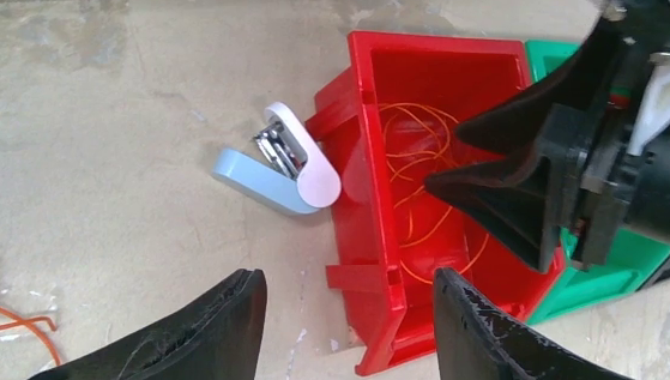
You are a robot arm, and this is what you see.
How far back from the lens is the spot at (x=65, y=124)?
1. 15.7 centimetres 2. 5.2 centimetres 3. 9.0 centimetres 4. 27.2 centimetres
4

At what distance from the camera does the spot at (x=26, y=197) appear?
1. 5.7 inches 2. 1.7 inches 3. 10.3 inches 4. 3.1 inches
3

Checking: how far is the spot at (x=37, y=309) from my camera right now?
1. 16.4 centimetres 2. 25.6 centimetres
2

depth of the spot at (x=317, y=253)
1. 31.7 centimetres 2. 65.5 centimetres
1

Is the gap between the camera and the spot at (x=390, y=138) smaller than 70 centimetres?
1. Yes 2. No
1

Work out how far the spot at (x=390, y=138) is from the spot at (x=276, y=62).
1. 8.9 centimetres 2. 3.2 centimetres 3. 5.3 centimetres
1

